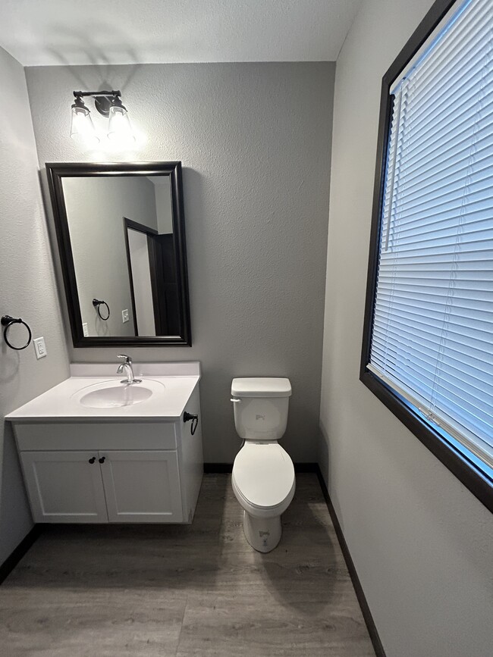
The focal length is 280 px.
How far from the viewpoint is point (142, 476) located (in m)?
1.42

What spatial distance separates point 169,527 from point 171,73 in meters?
2.57

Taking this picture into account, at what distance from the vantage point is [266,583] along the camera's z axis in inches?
51.7

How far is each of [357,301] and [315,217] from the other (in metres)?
0.69

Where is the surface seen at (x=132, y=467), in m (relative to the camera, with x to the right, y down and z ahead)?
(-0.58, 0.71, 1.41)

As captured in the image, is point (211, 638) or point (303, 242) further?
point (303, 242)

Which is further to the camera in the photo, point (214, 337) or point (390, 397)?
point (214, 337)

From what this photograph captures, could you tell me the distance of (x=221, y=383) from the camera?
6.24 ft

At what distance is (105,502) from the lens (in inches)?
57.6

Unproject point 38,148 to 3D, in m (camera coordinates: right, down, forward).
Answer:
(-1.20, -1.04, 1.60)

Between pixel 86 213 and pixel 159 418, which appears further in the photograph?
pixel 86 213

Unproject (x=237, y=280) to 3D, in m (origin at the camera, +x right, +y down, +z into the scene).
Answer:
(-0.06, -0.31, 1.76)

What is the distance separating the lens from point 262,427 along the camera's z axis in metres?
1.74

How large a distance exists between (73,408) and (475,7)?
1.95 metres

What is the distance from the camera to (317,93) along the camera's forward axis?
5.08 feet

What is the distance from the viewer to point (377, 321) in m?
1.08

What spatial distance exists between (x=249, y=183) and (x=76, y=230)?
1.09m

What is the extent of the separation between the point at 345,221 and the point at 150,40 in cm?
132

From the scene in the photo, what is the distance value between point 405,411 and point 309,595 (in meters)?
1.06

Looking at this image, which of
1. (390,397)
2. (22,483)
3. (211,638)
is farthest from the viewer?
(22,483)

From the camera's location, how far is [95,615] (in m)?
1.21

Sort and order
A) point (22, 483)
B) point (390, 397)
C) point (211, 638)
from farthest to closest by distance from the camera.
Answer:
point (22, 483) > point (211, 638) > point (390, 397)

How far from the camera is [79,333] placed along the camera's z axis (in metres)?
1.80
